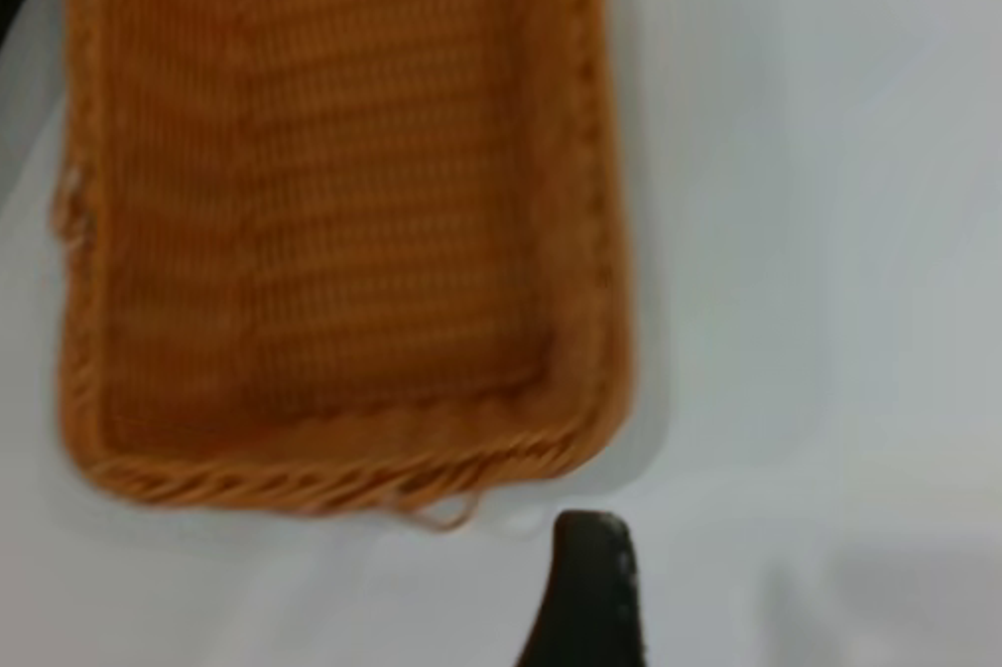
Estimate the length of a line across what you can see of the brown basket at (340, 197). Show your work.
Real span: about 20.2 cm
Edges: (68, 146), (612, 146)
Span in pixels = 612 - 68 = 544 px
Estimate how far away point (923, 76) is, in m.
0.465
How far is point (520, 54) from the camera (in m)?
0.498
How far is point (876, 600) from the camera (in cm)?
42.5
